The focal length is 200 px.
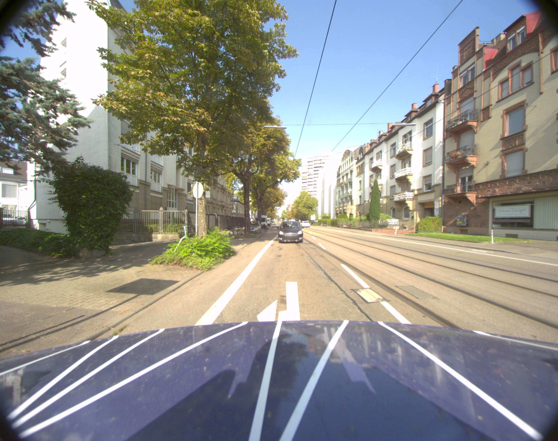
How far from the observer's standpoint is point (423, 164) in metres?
26.0

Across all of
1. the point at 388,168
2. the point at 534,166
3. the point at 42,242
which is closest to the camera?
the point at 42,242

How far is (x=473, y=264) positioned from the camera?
24.3ft

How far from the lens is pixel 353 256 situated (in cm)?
862

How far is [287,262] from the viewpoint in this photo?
7.66 m

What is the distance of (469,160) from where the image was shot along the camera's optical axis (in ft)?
62.4

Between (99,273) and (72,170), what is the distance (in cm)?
296

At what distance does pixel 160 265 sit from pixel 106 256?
111 inches

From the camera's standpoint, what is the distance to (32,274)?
544cm

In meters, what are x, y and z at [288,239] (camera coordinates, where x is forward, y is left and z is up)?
(13.02, -0.56, -1.12)

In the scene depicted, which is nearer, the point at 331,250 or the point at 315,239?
the point at 331,250

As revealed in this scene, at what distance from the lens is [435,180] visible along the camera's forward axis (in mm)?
23865

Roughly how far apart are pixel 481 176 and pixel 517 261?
1466cm

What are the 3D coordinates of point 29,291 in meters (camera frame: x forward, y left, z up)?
(4.29, 5.49, -1.50)

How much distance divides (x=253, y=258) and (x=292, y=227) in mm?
7866

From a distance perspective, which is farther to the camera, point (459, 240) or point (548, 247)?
point (459, 240)

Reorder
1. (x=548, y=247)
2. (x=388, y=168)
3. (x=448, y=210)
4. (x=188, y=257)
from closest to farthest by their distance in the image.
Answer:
(x=188, y=257), (x=548, y=247), (x=448, y=210), (x=388, y=168)

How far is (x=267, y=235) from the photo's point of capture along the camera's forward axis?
72.7 ft

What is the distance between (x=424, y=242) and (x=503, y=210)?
7655mm

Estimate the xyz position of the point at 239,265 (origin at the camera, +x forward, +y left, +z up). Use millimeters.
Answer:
(7475, 1541, -1632)

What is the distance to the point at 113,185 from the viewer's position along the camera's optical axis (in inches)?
281

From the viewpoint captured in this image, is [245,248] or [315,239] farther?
[315,239]

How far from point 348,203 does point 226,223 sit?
32007 mm
